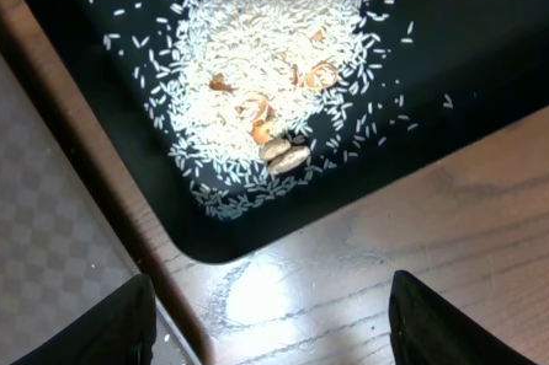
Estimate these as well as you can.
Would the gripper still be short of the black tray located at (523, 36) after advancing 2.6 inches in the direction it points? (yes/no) Yes
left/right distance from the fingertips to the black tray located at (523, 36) 14.5 centimeters to the right
